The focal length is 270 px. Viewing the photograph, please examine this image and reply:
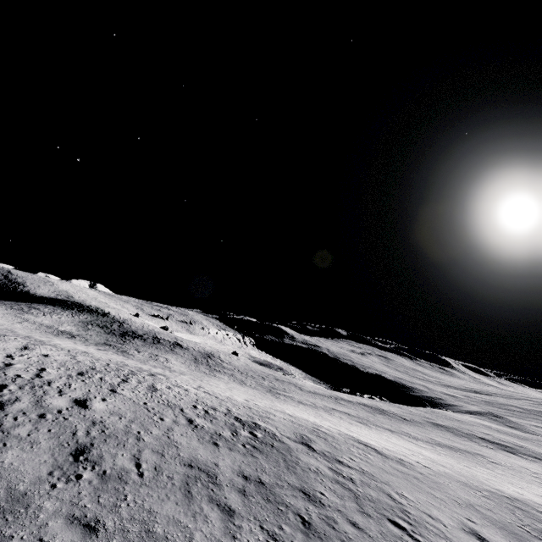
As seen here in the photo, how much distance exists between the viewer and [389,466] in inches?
635

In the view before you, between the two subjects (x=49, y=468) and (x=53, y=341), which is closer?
(x=49, y=468)

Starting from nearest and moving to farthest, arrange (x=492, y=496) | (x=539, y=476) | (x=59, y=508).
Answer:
(x=59, y=508) < (x=492, y=496) < (x=539, y=476)

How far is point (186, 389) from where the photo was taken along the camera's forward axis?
2211 cm

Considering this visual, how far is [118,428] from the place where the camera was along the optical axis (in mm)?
12117

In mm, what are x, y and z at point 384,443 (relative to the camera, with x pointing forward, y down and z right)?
(23688, 15064, 9956)

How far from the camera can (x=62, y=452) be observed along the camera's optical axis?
376 inches

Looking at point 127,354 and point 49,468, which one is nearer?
point 49,468

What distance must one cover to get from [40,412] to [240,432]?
31.2 feet

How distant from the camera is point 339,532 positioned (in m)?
8.93

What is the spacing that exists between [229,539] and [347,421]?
28883mm

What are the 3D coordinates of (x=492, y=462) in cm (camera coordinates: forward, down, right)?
(2967, 2100, 2425)

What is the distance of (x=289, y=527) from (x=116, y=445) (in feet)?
23.6

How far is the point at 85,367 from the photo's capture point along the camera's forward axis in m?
19.9

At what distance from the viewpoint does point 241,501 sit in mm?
9289

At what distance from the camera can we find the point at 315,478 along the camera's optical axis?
12.0 m

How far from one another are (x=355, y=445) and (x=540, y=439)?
6472cm

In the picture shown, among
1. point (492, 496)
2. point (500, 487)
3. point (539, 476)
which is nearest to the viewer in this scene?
point (492, 496)

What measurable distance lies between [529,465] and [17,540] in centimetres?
4930

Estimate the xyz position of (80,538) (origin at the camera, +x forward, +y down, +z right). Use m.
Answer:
(6.58, 6.49, -4.64)

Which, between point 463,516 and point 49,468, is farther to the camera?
point 463,516

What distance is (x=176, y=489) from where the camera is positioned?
912cm

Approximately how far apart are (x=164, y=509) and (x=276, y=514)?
3.64 meters
